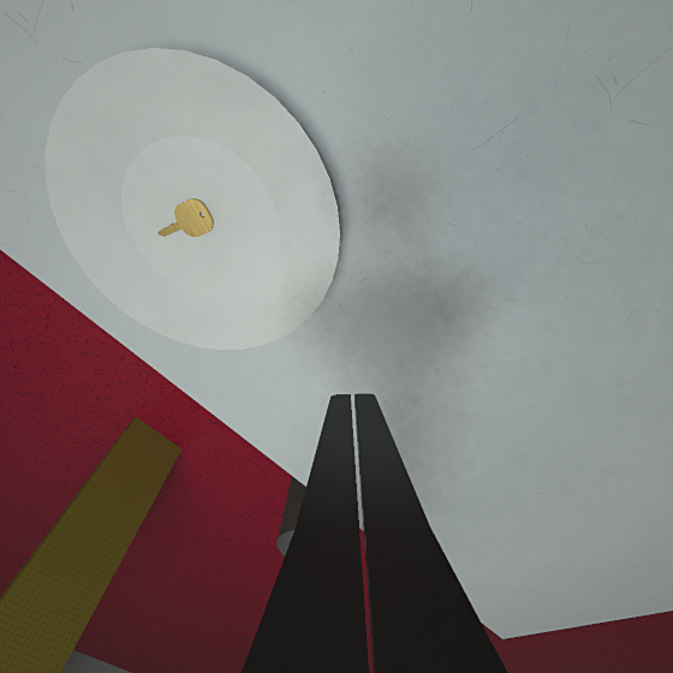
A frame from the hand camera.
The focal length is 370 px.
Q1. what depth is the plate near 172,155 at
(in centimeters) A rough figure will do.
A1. Approx. 25 centimeters.

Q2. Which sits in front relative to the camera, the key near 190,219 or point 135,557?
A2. The key near 190,219.

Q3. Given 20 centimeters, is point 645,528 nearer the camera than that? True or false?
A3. False.

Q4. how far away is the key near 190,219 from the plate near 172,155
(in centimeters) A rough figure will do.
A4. Approx. 4 centimeters.

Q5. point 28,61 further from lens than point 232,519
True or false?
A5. False.

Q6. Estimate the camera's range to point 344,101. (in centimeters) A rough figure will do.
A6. Approx. 23 centimeters.

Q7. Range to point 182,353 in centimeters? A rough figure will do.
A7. Approx. 35 centimeters.

